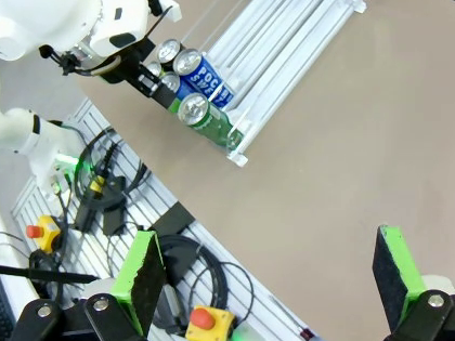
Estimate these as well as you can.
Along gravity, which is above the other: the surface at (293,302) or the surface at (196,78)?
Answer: The surface at (196,78) is higher.
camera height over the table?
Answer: It's 60.0 centimeters up.
